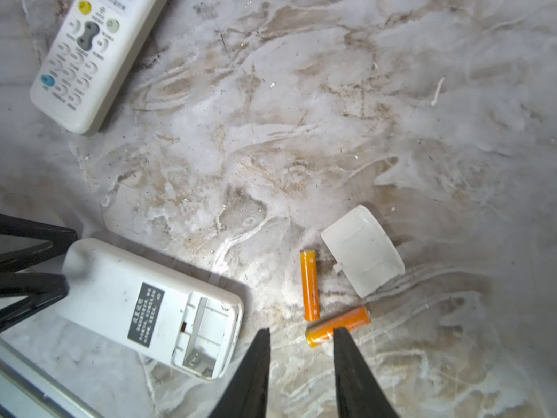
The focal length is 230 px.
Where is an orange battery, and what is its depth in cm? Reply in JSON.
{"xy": [310, 286], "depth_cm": 15.2}
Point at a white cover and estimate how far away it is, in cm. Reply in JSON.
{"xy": [364, 249], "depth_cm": 15.5}
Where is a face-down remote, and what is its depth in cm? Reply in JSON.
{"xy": [147, 307], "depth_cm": 15.4}
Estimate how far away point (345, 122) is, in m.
0.159
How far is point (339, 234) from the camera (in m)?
0.157
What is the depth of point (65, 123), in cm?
16.0
